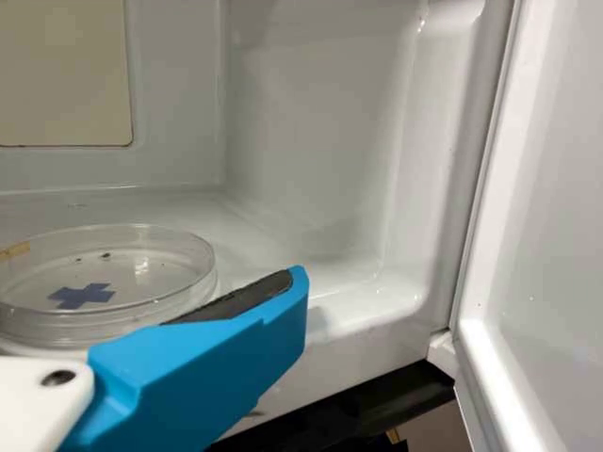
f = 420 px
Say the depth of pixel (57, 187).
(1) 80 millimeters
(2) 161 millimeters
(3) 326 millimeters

(3) 326 millimeters

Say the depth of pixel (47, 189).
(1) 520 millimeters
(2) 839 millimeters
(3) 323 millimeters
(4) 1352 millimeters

(3) 323 millimeters

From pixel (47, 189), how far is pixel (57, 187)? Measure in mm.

7 millimeters

